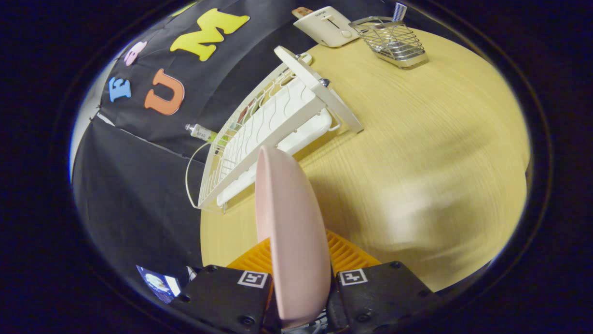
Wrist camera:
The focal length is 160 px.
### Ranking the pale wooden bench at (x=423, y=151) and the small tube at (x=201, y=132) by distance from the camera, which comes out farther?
the small tube

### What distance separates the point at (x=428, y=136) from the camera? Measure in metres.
about 0.100 m

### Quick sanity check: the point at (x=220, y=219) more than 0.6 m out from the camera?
nope

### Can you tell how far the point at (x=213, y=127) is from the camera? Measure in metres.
about 0.827 m

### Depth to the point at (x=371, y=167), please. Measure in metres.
about 0.138 m

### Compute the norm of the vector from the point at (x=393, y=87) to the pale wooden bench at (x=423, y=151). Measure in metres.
about 0.112 m

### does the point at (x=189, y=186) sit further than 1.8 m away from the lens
nope

